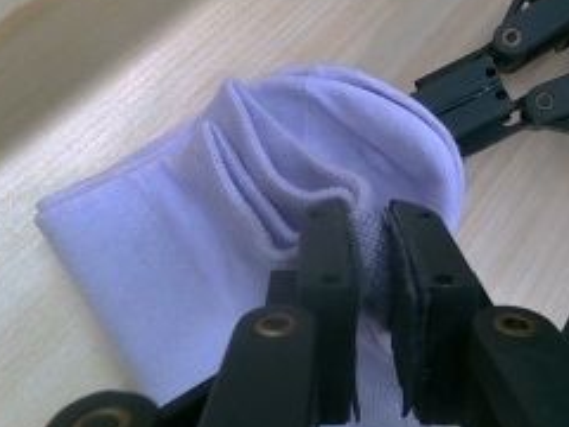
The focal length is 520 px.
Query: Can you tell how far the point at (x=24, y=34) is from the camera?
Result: 13.9 centimetres.
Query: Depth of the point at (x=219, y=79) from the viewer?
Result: 15.5 centimetres.
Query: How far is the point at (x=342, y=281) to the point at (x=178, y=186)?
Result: 5.3 centimetres.
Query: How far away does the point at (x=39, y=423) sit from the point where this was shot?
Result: 12.4 centimetres.
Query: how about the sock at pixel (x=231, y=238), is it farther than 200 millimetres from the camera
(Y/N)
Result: N.
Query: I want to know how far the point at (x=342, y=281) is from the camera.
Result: 7.5 centimetres.
